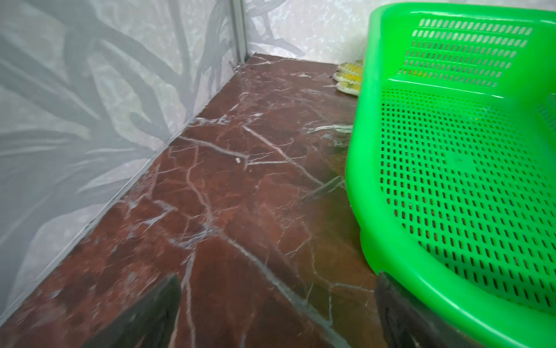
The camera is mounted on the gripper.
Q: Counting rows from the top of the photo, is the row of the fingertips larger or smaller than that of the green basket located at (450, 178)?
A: Larger.
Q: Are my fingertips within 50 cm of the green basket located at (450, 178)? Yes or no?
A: Yes.
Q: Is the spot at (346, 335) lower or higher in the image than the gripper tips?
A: Lower.
